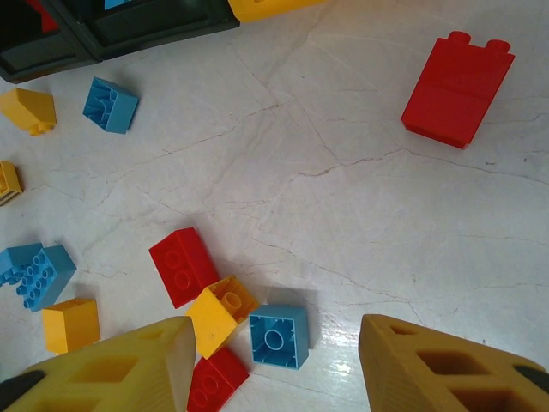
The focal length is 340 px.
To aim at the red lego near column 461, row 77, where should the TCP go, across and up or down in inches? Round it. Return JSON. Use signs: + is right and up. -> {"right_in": 3, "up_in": 2}
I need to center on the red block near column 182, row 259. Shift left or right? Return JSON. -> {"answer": "left"}
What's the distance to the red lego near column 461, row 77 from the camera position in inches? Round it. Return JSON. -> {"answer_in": 6}
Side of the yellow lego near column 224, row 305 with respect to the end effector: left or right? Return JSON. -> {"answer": "left"}
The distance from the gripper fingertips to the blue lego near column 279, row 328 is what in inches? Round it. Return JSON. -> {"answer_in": 5}
